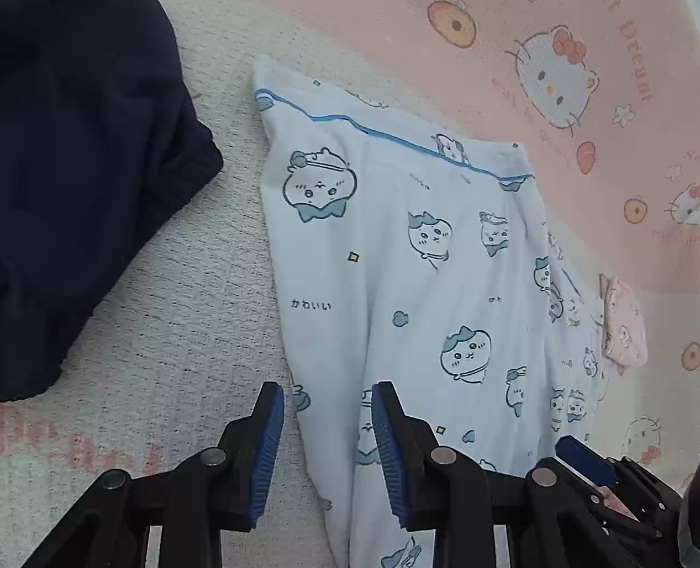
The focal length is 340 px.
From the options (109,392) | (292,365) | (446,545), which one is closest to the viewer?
(446,545)

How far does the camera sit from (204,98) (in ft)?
0.48

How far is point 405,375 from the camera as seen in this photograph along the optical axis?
16.9 centimetres

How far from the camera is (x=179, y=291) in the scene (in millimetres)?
129

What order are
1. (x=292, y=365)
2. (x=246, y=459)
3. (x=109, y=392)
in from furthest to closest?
(x=292, y=365) → (x=109, y=392) → (x=246, y=459)

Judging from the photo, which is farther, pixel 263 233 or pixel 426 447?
pixel 263 233

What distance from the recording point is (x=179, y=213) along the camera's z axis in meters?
0.13

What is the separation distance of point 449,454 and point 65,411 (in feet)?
0.46

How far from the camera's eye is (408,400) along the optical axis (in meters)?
0.17

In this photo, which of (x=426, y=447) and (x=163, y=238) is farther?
(x=163, y=238)

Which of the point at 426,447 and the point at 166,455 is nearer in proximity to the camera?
the point at 426,447

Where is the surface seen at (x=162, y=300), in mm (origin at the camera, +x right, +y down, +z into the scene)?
(-77, 6, 125)

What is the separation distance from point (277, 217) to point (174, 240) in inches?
1.91

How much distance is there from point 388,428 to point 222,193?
0.12 meters

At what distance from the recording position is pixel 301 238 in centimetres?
15.7

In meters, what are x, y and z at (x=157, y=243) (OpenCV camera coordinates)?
(-0.081, -0.018, 0.126)

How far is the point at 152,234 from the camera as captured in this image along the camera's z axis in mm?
122

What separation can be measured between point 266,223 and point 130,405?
101mm

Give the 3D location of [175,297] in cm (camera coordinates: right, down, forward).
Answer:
(-7.2, 0.5, 12.8)

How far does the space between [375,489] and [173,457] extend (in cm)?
9.8

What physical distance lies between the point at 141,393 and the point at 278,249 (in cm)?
8.8

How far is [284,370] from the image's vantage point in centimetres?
14.8

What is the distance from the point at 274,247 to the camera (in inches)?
5.97
